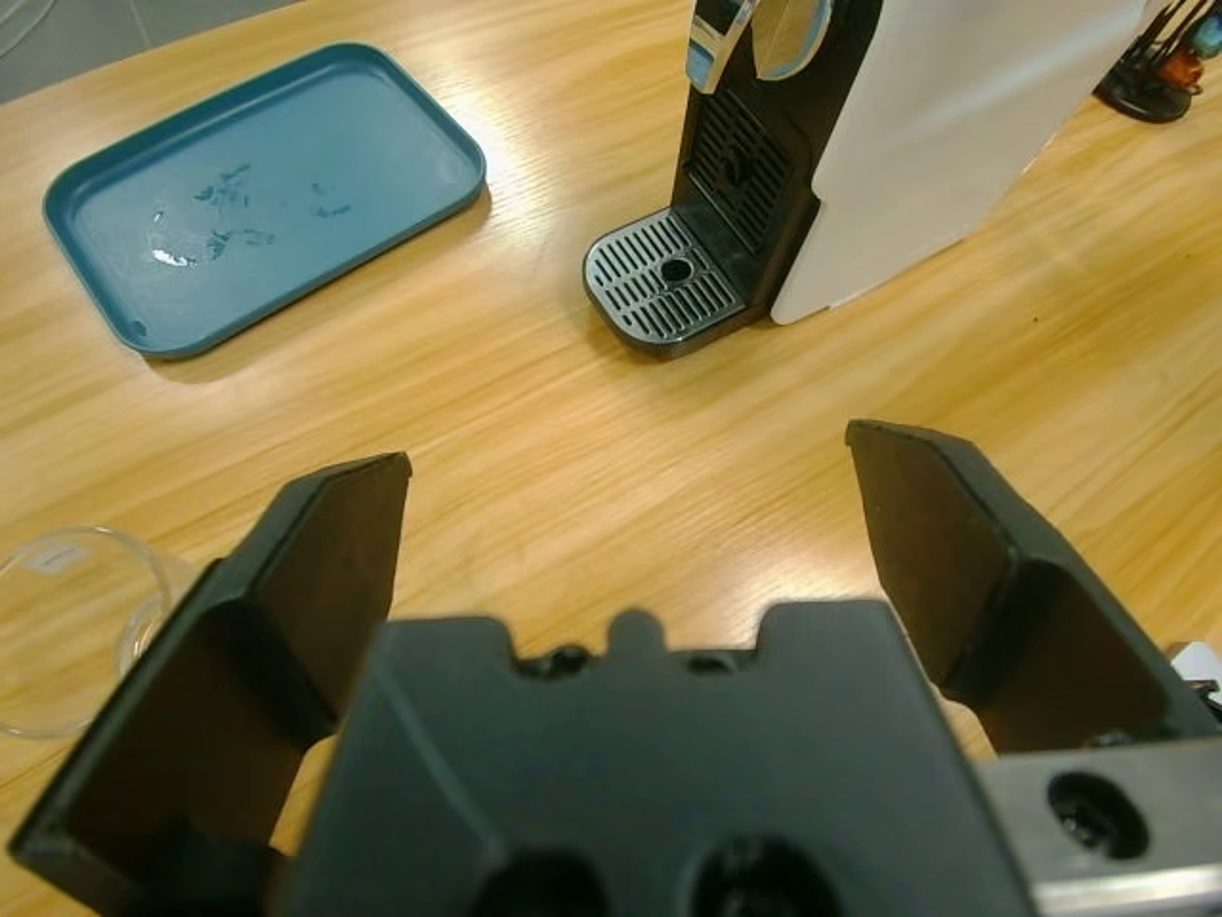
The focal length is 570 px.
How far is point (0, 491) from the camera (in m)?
0.281
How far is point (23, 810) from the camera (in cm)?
23.4
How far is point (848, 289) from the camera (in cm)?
35.3
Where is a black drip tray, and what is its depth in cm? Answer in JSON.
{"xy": [655, 281], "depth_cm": 32.9}
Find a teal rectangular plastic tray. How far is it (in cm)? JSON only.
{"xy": [193, 228], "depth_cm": 33.9}
